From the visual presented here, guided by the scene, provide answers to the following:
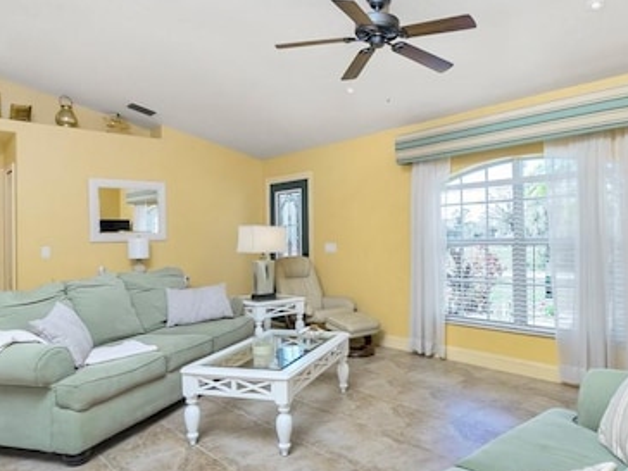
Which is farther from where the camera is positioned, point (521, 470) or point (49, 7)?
point (49, 7)

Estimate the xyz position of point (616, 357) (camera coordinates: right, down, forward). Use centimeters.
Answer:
(224, 91, 305)

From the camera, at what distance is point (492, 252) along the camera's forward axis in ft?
12.9

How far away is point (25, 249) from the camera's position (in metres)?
4.75

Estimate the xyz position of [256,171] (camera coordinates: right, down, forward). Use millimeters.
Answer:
(-760, -878, 6334)

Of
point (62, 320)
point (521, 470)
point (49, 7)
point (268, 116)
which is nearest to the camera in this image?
point (521, 470)

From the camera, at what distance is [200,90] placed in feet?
14.6

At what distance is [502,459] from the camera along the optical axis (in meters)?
1.41

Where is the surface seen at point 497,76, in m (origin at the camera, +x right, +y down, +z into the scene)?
(1.42, -1.21, 3.31)

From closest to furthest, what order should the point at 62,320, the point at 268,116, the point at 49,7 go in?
the point at 62,320, the point at 49,7, the point at 268,116

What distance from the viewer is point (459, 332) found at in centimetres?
413

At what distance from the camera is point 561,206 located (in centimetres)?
333

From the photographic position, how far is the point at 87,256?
16.7 feet

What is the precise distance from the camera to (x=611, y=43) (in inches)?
107

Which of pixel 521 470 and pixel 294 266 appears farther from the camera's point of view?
pixel 294 266

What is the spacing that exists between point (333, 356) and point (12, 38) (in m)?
3.81

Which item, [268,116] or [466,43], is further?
[268,116]

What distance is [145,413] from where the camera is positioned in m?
2.82

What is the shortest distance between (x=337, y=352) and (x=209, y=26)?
251cm

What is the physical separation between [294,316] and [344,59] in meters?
2.73

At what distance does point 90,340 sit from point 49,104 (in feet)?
11.2

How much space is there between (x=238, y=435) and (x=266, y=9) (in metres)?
2.67

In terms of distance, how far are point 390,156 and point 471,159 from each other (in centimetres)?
92
